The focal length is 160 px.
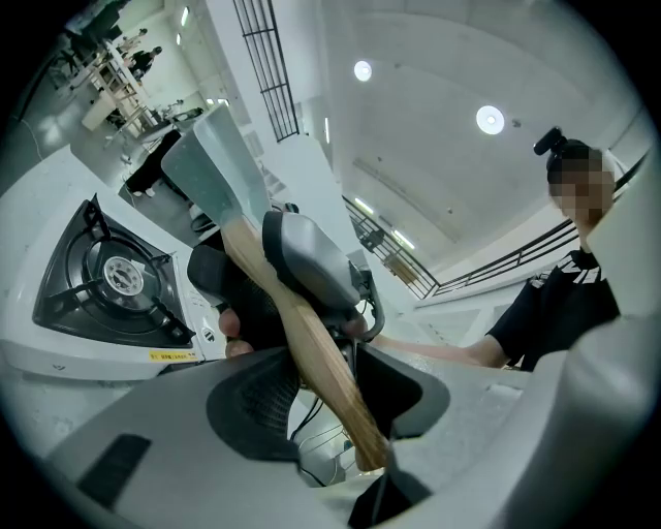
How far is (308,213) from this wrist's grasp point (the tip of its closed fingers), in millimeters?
2997

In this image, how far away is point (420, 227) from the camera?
570.9 cm

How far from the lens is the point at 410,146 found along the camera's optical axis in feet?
12.50

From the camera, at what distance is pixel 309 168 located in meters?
3.26

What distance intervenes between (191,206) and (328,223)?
2921mm

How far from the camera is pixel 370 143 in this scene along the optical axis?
483.3 cm

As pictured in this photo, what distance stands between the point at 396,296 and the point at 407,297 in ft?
1.09

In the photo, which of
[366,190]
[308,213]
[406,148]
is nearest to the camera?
[308,213]

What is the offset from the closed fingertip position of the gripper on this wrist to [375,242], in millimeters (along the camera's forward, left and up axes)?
(4429, -1393, 768)

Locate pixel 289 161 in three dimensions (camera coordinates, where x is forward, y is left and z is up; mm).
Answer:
(3383, 961, 2584)

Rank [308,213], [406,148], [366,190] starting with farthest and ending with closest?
[366,190] → [406,148] → [308,213]

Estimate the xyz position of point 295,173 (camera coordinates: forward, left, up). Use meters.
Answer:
(3.237, 0.750, 2.139)

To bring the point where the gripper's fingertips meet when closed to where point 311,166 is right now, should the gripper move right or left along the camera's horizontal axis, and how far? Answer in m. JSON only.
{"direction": "left", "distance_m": 0.410}

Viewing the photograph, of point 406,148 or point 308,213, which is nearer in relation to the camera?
point 308,213

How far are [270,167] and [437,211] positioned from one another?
212.87 inches

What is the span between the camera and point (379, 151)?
4.82 metres

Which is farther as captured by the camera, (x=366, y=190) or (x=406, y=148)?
(x=366, y=190)

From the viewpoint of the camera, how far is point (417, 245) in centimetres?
640.0

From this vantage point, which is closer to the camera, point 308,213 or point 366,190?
point 308,213

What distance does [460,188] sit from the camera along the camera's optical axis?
3446mm

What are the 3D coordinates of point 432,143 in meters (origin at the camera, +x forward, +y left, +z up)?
(3.221, -2.901, 3.453)

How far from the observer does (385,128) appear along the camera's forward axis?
394.1cm

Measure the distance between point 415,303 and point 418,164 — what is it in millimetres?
4253

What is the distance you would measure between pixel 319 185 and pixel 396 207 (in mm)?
4344

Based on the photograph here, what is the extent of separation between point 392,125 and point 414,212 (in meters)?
3.20

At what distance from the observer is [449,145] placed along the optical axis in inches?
112.90
